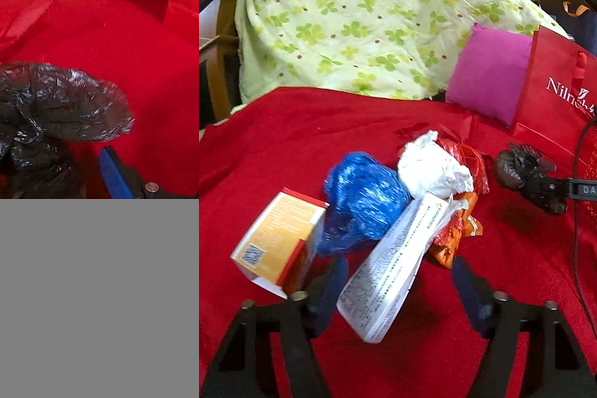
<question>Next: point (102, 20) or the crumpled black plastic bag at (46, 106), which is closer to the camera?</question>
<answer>The crumpled black plastic bag at (46, 106).</answer>
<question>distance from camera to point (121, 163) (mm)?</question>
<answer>Looks like 100 mm.</answer>
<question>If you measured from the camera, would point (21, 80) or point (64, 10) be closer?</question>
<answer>Point (21, 80) is nearer.</answer>
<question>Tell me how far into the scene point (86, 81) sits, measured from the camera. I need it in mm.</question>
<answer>127 mm from the camera.</answer>
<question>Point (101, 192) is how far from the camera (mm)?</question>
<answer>Roughly 135 mm from the viewpoint.</answer>
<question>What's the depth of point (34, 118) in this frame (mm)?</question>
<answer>It's roughly 110 mm from the lens.</answer>
